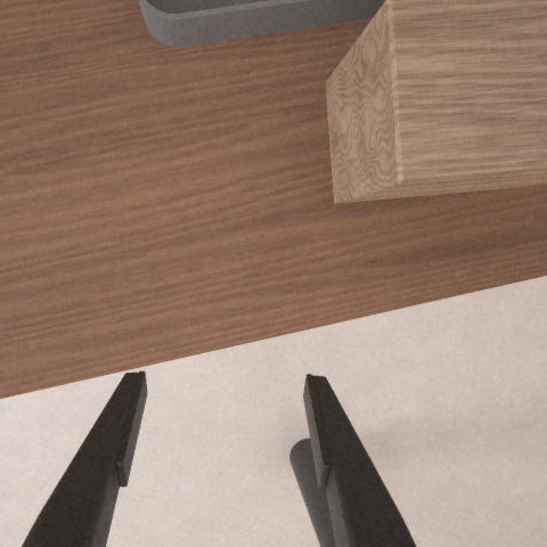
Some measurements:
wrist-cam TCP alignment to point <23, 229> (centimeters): 9.1 left, 2.5 up
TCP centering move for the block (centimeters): 7.3 right, 8.7 up
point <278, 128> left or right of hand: right
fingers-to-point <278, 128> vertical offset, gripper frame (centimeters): 6.2 up
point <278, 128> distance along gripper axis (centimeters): 9.6
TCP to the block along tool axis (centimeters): 3.0
